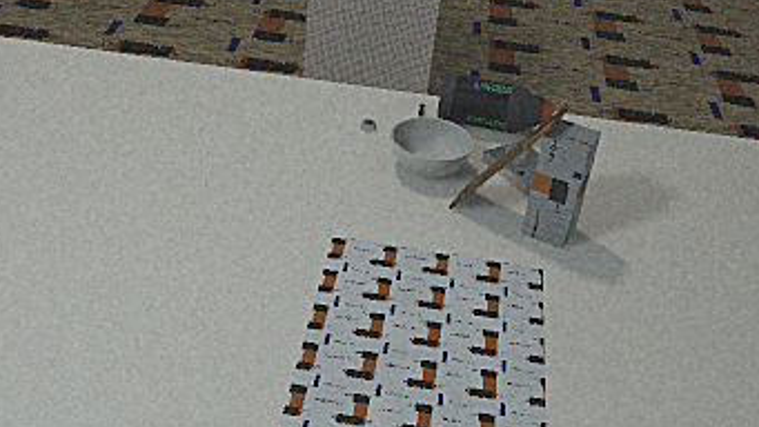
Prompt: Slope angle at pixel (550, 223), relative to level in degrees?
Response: 90 degrees

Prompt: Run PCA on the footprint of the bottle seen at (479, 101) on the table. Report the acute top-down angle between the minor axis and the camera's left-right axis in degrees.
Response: 81 degrees

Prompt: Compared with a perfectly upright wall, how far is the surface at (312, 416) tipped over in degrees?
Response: 90 degrees

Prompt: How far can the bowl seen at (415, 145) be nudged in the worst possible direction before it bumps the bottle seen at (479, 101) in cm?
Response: 4.4 centimetres

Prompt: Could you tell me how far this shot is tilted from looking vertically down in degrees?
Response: 55 degrees

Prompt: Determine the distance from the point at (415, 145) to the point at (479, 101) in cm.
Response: 9.9 centimetres

